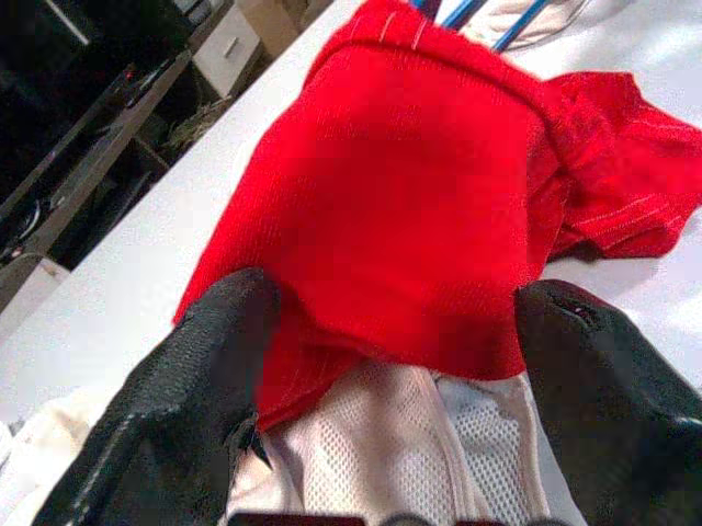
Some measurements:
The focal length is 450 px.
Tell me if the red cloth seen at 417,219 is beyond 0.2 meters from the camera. Nope
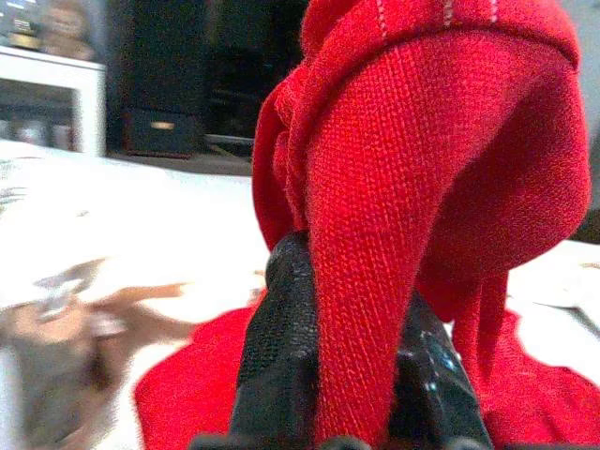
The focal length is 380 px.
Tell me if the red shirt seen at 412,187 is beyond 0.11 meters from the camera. Nope
